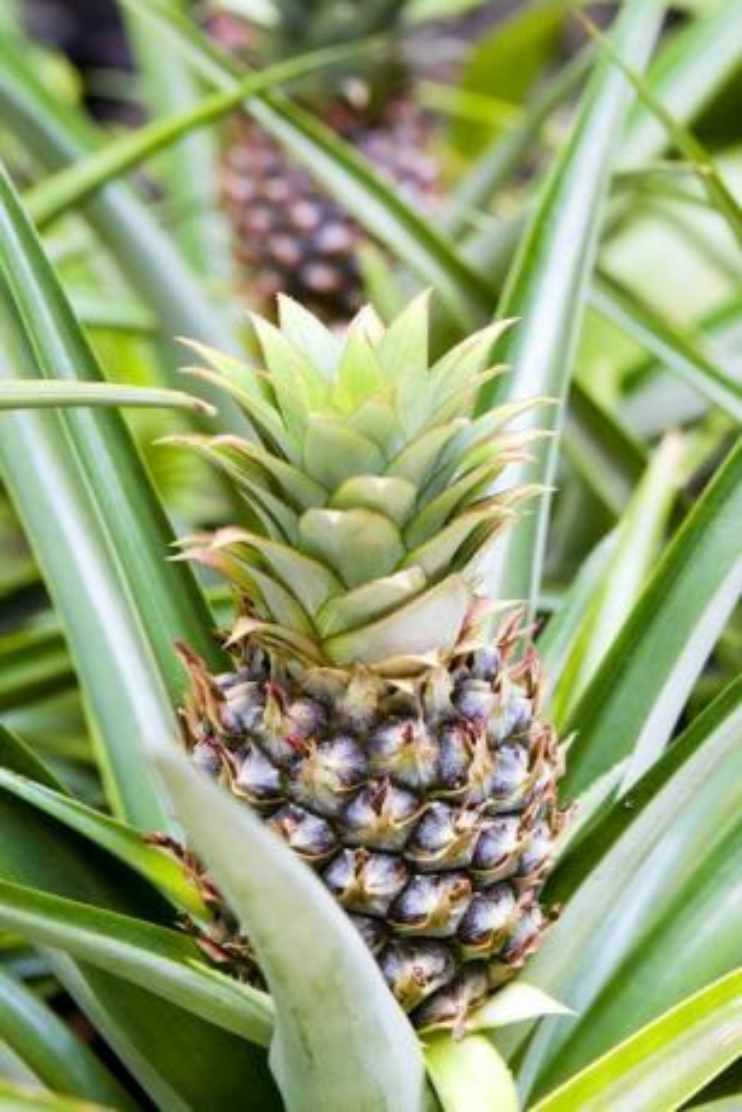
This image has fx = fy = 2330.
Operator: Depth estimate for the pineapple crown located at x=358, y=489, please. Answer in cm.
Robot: 64.3 cm
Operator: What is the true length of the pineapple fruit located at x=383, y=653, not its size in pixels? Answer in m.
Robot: 0.209 m
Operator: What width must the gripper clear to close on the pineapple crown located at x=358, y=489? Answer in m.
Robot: 0.101 m
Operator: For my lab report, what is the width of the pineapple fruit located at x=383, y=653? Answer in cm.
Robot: 9.4 cm
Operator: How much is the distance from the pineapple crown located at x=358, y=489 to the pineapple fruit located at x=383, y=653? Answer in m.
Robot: 0.051 m
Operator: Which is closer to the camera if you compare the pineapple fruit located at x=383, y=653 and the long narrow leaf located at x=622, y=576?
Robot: the pineapple fruit
